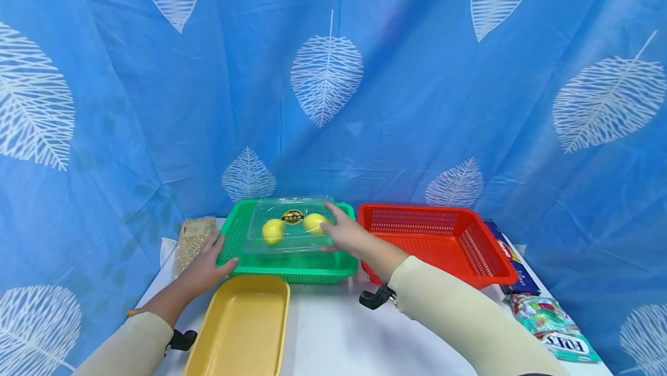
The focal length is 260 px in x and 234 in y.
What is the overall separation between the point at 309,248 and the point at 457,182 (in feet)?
1.592

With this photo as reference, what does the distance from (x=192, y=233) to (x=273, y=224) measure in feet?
0.869

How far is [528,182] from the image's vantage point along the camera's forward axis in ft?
2.428

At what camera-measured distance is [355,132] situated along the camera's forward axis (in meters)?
0.694

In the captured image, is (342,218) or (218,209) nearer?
(342,218)

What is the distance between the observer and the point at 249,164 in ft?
2.385

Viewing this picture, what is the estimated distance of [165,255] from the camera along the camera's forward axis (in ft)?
2.256

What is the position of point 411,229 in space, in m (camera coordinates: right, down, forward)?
(0.248, 0.147, 0.831)

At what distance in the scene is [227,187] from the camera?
2.520 ft

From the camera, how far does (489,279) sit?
627 millimetres

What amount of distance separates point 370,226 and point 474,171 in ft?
1.134

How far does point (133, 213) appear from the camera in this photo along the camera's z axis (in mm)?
555

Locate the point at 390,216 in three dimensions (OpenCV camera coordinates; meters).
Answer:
(0.173, 0.097, 0.792)

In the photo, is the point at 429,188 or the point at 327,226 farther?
the point at 429,188

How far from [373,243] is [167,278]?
538 mm

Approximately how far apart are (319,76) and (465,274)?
66.7 centimetres

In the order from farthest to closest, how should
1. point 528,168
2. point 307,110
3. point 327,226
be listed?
point 528,168 > point 307,110 > point 327,226

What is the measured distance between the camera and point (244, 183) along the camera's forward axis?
2.477ft

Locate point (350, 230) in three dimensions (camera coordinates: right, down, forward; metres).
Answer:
(0.033, 0.093, 0.507)

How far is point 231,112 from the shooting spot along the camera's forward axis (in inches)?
24.28

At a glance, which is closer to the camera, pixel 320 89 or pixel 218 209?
pixel 320 89

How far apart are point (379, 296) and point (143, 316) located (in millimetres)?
382

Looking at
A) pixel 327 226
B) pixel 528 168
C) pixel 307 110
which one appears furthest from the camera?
pixel 528 168
